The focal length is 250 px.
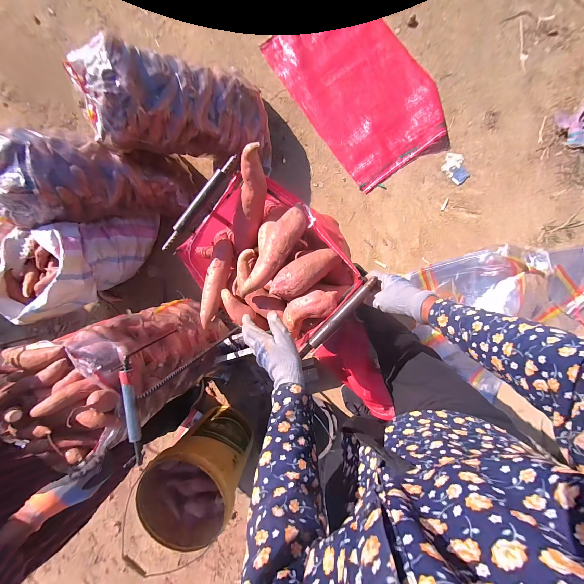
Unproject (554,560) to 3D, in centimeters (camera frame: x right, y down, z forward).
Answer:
(13.0, 13.3, 12.5)

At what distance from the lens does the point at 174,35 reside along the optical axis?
1150 millimetres

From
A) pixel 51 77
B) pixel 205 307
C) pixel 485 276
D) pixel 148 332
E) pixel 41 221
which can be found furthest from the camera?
pixel 51 77

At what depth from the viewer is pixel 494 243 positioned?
101.4 cm

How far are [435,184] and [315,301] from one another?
0.948 meters

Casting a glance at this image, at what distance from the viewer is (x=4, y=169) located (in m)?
0.682

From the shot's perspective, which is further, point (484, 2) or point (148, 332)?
point (484, 2)

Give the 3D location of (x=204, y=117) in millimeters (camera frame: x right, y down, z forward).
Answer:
(-287, -571, 827)

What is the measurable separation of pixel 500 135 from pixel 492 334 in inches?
47.73

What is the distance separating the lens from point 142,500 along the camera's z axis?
0.811m

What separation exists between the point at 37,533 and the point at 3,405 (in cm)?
24.5

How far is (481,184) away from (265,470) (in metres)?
1.284

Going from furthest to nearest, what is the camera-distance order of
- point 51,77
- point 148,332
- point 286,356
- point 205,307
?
point 51,77 → point 148,332 → point 205,307 → point 286,356

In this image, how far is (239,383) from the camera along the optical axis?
3.668 ft

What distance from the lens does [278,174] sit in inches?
42.90

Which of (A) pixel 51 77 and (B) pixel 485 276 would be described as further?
(A) pixel 51 77

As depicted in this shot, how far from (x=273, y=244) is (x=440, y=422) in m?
0.389

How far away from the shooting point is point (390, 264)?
1.060 meters

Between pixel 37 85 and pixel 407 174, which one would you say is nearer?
pixel 407 174

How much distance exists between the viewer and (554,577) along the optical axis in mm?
119

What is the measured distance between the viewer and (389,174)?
1057 mm

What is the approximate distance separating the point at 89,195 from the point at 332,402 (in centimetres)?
116.0

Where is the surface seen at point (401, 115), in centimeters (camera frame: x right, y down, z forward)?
(45.7, -73.4, 105.0)
